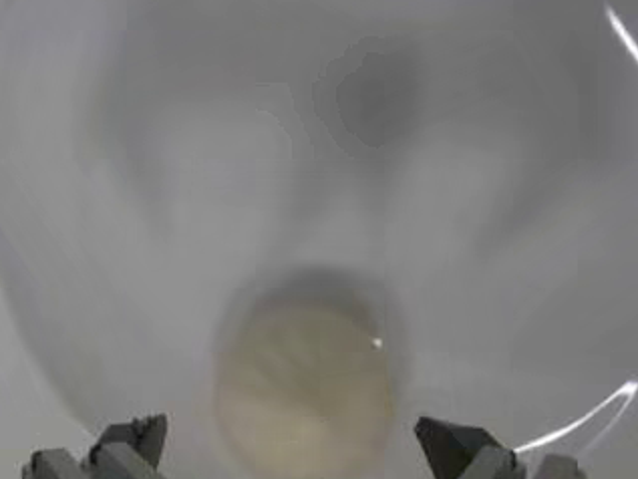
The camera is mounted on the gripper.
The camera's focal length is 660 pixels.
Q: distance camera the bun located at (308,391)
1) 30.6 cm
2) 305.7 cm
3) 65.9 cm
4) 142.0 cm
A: 1)
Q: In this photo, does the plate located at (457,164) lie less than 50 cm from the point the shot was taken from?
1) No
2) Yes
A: 2)
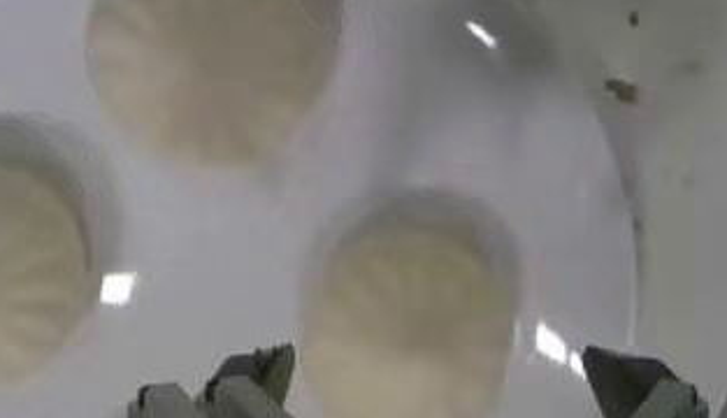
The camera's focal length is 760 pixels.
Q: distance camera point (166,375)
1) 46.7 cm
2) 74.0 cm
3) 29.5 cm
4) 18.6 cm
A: 3)
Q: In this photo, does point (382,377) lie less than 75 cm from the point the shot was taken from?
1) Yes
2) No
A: 1)
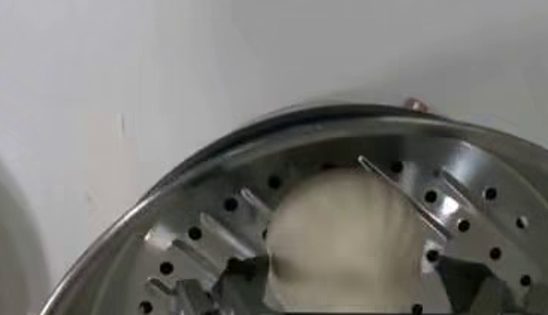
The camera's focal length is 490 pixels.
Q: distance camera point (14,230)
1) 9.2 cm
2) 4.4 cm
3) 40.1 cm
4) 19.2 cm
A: 3)
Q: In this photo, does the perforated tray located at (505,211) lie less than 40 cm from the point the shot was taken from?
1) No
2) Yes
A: 2)
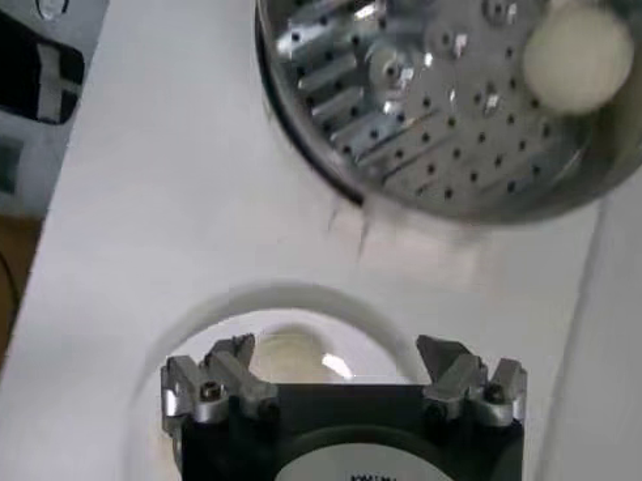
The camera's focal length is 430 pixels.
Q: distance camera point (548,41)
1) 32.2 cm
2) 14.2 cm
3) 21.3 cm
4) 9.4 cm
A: 1)
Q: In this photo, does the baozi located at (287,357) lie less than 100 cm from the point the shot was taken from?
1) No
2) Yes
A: 2)
